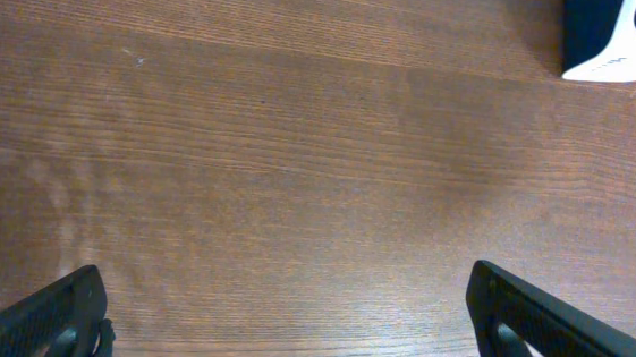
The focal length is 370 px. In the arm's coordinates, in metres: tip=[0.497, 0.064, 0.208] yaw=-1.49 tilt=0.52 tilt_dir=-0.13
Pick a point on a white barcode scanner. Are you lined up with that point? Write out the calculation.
White barcode scanner: at (607, 52)
Where the gripper would land: (257, 206)
Gap right in the image ~ 0.280 m
Gap up in the image ~ 0.128 m
Image right, in the arm's axes = (cos(yaw), sin(yaw)) = (cos(-1.49), sin(-1.49)) = (0.081, -0.997)
Image up, in the arm's axes = (-sin(yaw), cos(yaw)) = (0.997, 0.081)
Move = gap right * image right + gap up * image up = 0.280 * (0.081, -0.997) + 0.128 * (0.997, 0.081) = (0.150, -0.269) m
New position = tip + move = (0.497, 0.064) + (0.150, -0.269) = (0.647, -0.205) m
Distance to move = sqrt(0.150**2 + (-0.269)**2) = 0.308 m
Lined up (within 0.02 m)? 0.308 >= 0.02, so no
